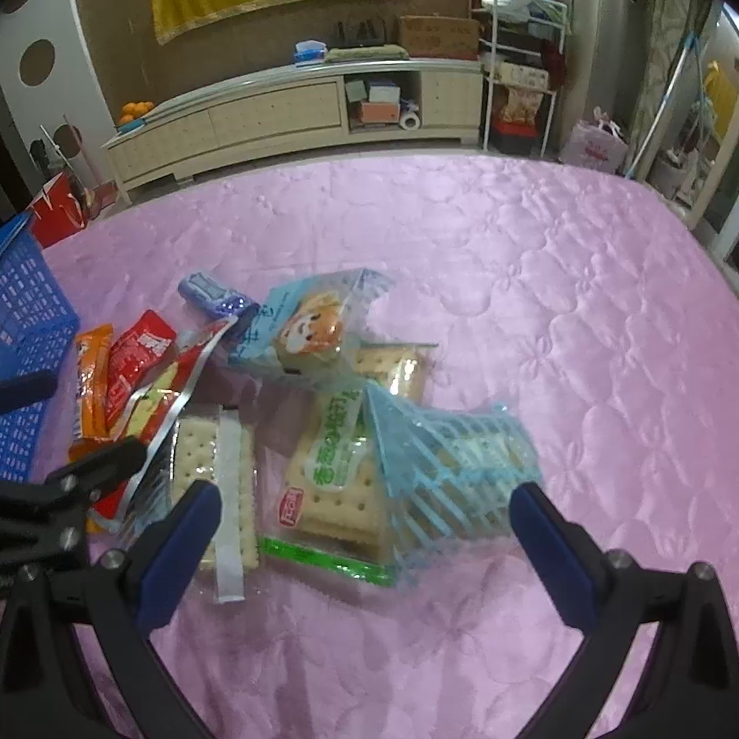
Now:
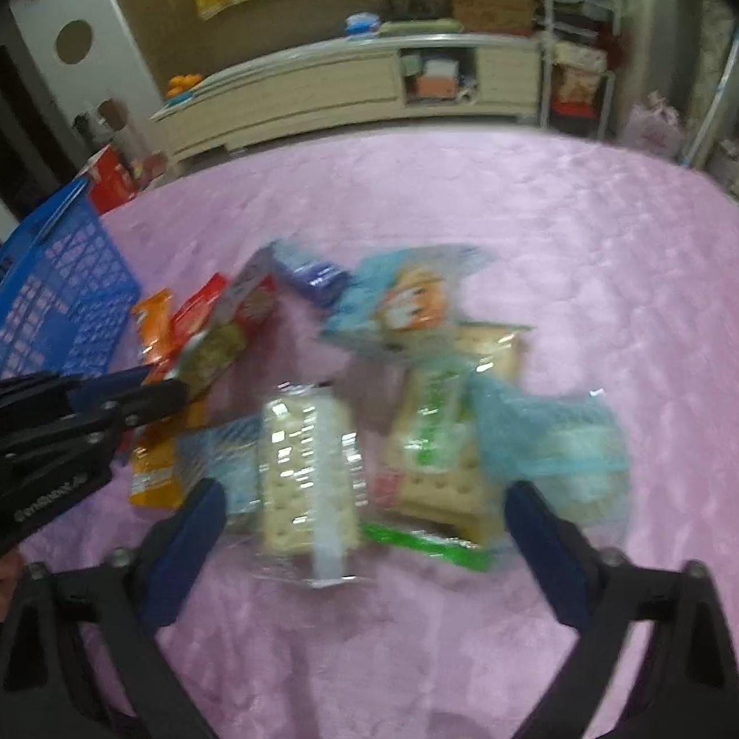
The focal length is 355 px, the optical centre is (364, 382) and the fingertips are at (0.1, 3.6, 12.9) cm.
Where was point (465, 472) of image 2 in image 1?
[363, 489]
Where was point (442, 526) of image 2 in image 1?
[342, 542]
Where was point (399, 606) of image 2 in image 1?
[305, 620]
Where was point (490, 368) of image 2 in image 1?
[392, 387]
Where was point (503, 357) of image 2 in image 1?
[407, 374]
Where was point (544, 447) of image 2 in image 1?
[444, 460]
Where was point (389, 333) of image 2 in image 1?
[288, 358]
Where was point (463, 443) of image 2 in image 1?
[360, 460]
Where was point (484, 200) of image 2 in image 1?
[402, 222]
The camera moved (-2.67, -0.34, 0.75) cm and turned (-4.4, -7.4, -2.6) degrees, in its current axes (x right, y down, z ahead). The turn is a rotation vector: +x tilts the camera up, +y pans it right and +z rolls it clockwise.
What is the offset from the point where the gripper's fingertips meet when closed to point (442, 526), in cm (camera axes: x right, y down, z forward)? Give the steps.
Same point in image 1: (342, 542)
Lens distortion: too large to triangulate
Depth by eye ≈ 15.3 cm
Right of the camera ≈ 3.6 cm
Down from the camera ≈ 6.7 cm
From the fingertips = (right, down, depth) - fingertips = (3.6, 6.7, 15.3) - (0.1, 3.6, 12.9) = (3.5, 3.1, 2.4) cm
Would closing now pinch that exact spot? no
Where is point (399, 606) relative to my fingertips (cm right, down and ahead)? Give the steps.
Same point in image 1: (305, 620)
Lens distortion: too large to triangulate
Depth by eye ≈ 14.4 cm
Right of the camera ≈ 1.7 cm
Down from the camera ≈ 10.7 cm
From the fingertips = (right, down, depth) - fingertips = (1.7, 10.7, 14.4) - (0.1, 3.6, 12.9) = (1.6, 7.1, 1.5) cm
Would closing now pinch that exact spot? no
